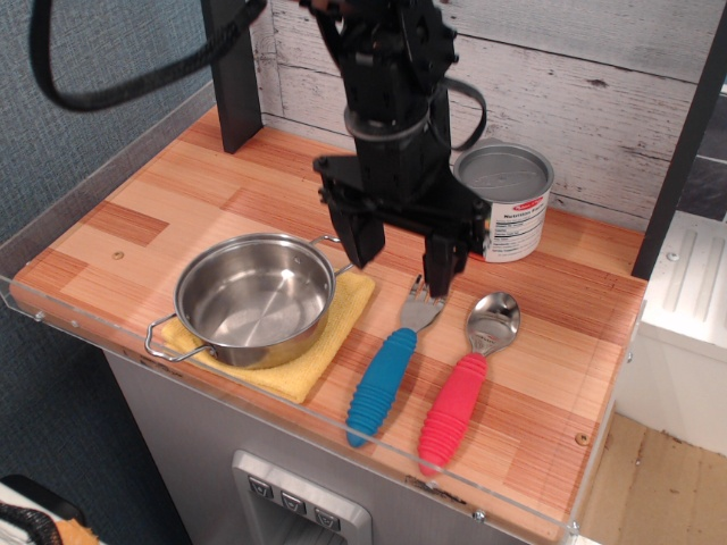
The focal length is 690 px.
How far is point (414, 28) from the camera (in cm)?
27.3
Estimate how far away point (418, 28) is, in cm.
27.7
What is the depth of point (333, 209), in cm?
37.5
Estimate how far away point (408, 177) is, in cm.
33.1
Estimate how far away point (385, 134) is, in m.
0.308
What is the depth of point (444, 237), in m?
0.344
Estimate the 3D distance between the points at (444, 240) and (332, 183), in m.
0.078
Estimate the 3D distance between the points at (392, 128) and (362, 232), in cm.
9.3
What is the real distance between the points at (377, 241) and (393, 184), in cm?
7.8
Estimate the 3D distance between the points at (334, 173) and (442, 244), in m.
0.070
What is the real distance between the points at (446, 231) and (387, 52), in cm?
9.6
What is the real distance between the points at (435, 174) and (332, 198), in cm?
5.9
